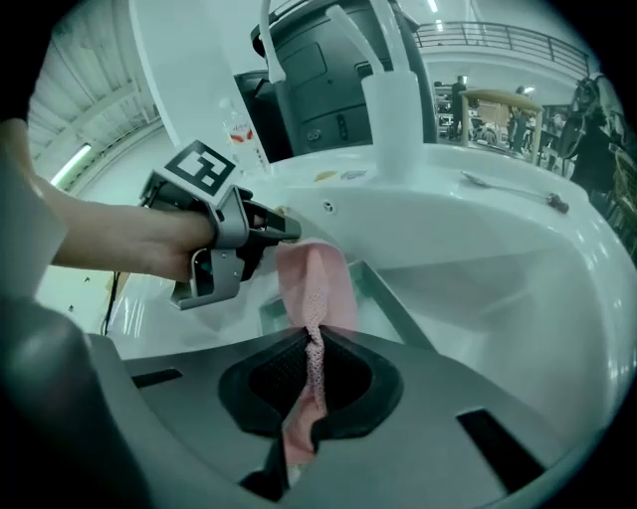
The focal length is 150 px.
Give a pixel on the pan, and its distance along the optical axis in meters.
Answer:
(386,299), 0.169 meters

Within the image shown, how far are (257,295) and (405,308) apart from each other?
222 millimetres

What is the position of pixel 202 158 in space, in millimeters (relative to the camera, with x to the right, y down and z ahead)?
(-107, -87, 107)

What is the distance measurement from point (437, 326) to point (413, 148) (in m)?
0.200

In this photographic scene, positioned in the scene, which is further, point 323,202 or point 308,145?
point 308,145

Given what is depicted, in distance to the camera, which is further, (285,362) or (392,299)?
(392,299)

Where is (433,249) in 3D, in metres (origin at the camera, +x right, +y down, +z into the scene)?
(0.124, -0.002, 0.137)

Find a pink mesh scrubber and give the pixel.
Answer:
(317, 283)

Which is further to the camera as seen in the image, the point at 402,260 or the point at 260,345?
the point at 402,260

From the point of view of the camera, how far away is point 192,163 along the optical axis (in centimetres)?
10.0

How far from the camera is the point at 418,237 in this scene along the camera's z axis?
145 mm

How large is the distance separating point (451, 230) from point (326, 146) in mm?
517

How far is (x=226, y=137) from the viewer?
26.7cm

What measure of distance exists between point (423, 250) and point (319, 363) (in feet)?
0.499

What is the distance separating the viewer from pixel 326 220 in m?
0.239

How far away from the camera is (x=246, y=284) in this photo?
0.833 feet

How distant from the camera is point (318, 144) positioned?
0.487 metres

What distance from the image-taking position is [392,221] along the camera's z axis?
159 mm

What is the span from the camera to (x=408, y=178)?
13.9cm
